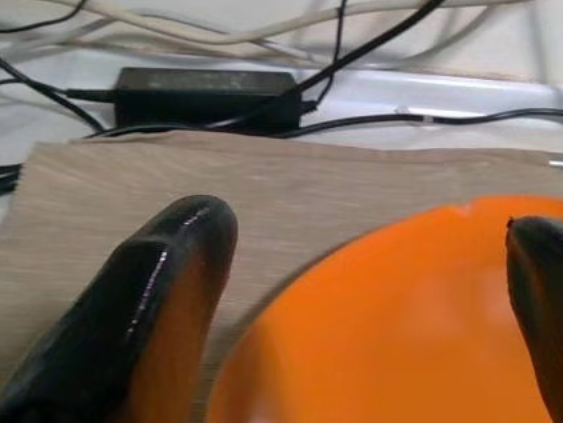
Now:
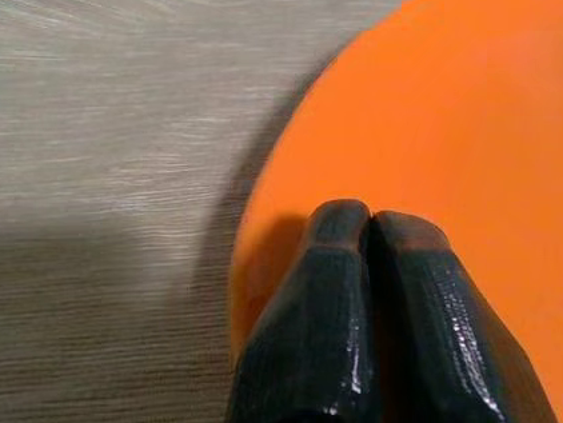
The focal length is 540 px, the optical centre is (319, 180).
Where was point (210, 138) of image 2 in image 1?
hidden
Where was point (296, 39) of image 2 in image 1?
[257, 216]
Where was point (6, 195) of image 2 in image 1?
[19, 323]
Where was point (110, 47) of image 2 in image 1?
[112, 206]
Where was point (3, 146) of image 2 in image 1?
[20, 281]
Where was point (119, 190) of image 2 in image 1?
hidden
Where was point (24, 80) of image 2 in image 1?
[42, 226]
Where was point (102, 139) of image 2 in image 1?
hidden
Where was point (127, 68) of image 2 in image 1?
[123, 226]
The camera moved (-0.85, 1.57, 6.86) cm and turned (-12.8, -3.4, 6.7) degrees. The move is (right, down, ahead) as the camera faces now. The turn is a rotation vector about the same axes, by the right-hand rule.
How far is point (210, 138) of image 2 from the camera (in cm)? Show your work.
Match in image 1: hidden, so can't triangulate
Estimated depth ≈ 17.4 cm
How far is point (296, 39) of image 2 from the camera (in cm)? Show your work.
Match in image 1: (257, 216)
Lens distortion: small
Without the rotation = (257, 216) rotated by (12.8, 3.4, -6.7) degrees = (286, 100)
Parallax in y = 100 - 39 = 61 px
Pixels from centre = 100 - 180 = -80 px
Depth = (focal length · move down - pixels from centre · move ahead) / parallax = (540 · 1.57 - (-80) · 6.86) / 61 = (847.8 - (-548.8)) / 61 = 1396.6 / 61 = 22.9 cm
